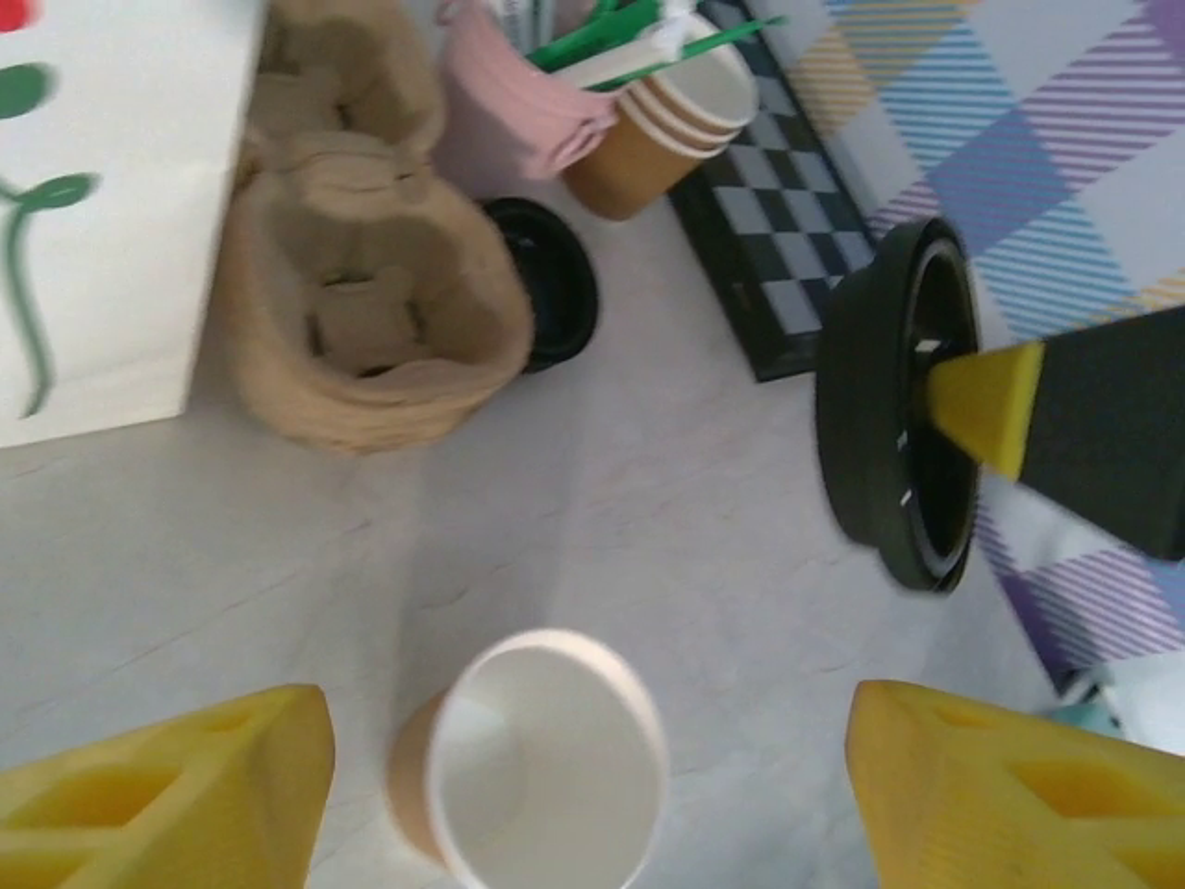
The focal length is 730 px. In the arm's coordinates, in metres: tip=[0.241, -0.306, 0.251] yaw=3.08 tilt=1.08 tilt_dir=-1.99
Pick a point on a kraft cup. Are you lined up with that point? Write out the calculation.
Kraft cup: pixel (528, 773)
Where the gripper would land if lowered vertically: (238, 813)
Offset right in the image ≈ 0.117 m
Offset up in the image ≈ 0.019 m
Image right, in the arm's axes = (cos(yaw), sin(yaw)) = (cos(3.08), sin(3.08)) = (-0.998, 0.062)
Image up, in the arm's axes = (-sin(yaw), cos(yaw)) = (-0.062, -0.998)
Move = offset right × image right + offset up × image up = 0.117 × (-0.998, 0.062) + 0.019 × (-0.062, -0.998) = (-0.118, -0.012) m
Goal = tip + move = (0.241, -0.306) + (-0.118, -0.012) = (0.123, -0.318) m
Distance to move = √((-0.118)² + (-0.012)²) = 0.119 m
Lined up (within 0.02 m)? 0.119 ≥ 0.02, so no
